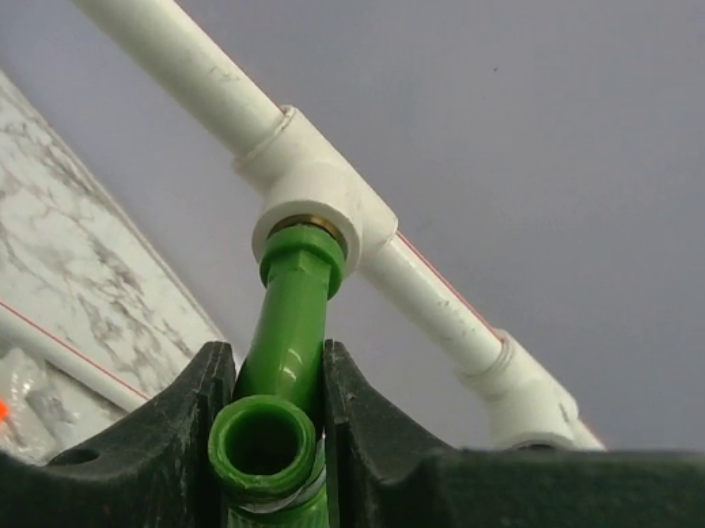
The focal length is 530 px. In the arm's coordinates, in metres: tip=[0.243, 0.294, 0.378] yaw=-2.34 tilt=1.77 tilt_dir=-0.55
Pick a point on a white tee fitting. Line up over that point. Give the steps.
White tee fitting: pixel (322, 206)
Spot straight below the gripper: (278, 355)
Offset right in the image ≈ -0.006 m (measured in the arm's xy plane; from this camera angle, the point appears right of the landing spot)
Offset up in the image ≈ 0.048 m
Image right, in the arm's axes = (cos(yaw), sin(yaw)) = (cos(-2.34), sin(-2.34)) = (-0.696, -0.718)
Image up, in the arm's axes = (-sin(yaw), cos(yaw)) = (0.718, -0.696)
Move = offset right · image right + offset up · image up = -0.006 · (-0.696, -0.718) + 0.048 · (0.718, -0.696) = (0.039, -0.029) m
Goal = tip + move = (0.243, 0.294) + (0.039, -0.029) = (0.282, 0.265) m
Distance to move = √(0.039² + (-0.029)²) = 0.049 m
Lined up already (within 0.02 m)? 0.049 ≥ 0.02, so no
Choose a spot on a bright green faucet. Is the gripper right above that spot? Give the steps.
Bright green faucet: pixel (288, 350)
Spot straight below the gripper: (278, 355)
Offset right in the image ≈ -0.006 m
Offset up in the image ≈ -0.013 m
Image right, in the arm's axes = (cos(yaw), sin(yaw)) = (cos(-2.34), sin(-2.34)) = (-0.696, -0.718)
Image up, in the arm's axes = (-sin(yaw), cos(yaw)) = (0.718, -0.696)
Move = offset right · image right + offset up · image up = -0.006 · (-0.696, -0.718) + (-0.013) · (0.718, -0.696) = (-0.005, 0.013) m
Goal = tip + move = (0.243, 0.294) + (-0.005, 0.013) = (0.238, 0.307) m
Distance to move = √((-0.005)² + 0.013²) = 0.014 m
Lined up (within 0.02 m)? 0.014 < 0.02, so yes
